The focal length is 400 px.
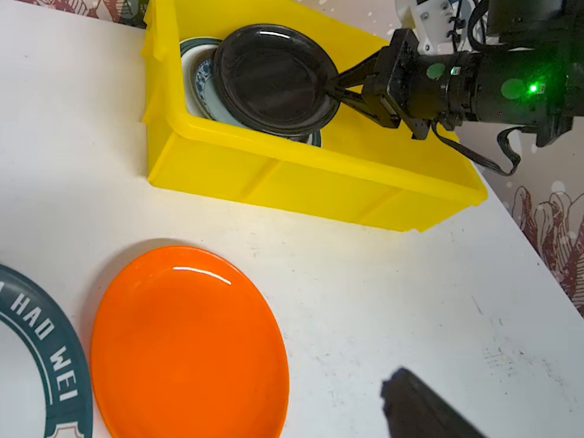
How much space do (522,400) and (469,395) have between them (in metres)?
0.08

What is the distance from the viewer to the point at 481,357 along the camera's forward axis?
0.51m

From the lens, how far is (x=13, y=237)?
0.25 m

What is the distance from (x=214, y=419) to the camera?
290 mm

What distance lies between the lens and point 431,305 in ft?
1.66

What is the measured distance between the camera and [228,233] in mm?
380

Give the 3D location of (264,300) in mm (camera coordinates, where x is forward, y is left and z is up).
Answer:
(347, 26, -62)

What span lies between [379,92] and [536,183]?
0.50 metres

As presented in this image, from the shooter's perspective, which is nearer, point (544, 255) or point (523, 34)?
point (523, 34)

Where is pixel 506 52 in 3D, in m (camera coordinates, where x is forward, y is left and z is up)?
(0.362, -0.166, 0.128)

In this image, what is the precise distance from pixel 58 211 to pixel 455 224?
1.733 feet

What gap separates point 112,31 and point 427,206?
0.40m

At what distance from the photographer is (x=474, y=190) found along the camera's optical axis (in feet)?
1.57

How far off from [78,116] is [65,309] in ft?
0.57

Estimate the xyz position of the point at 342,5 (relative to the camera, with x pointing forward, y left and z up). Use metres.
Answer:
(0.596, -0.073, 0.297)

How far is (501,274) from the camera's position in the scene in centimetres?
62.9

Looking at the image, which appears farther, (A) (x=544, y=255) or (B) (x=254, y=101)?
(A) (x=544, y=255)

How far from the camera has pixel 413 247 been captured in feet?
1.79

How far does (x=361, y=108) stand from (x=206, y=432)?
312mm

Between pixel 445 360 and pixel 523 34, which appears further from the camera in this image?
pixel 445 360

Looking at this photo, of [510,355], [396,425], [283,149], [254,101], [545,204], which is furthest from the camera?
[545,204]

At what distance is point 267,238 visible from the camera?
40.6cm

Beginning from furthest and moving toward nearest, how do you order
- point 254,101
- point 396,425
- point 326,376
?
1. point 254,101
2. point 326,376
3. point 396,425
